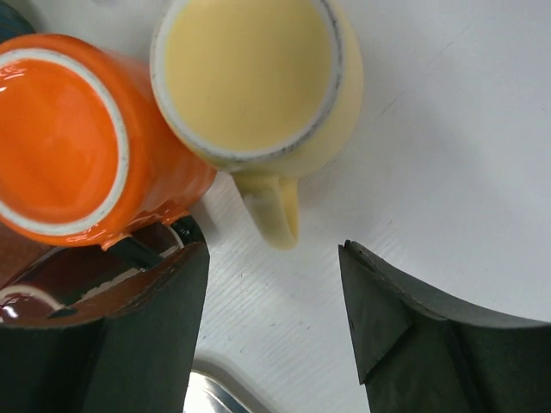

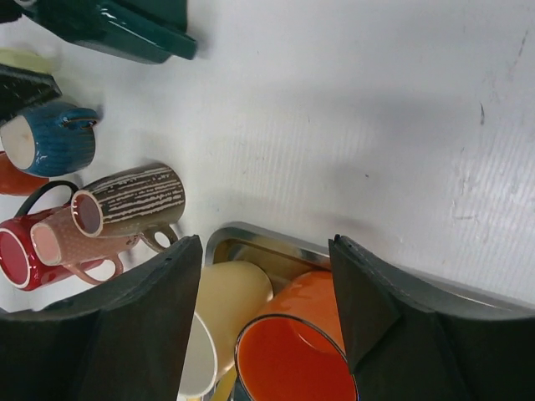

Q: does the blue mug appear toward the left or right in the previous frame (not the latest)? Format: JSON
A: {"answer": "left"}
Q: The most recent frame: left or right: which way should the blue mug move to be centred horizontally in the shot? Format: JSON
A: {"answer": "right"}
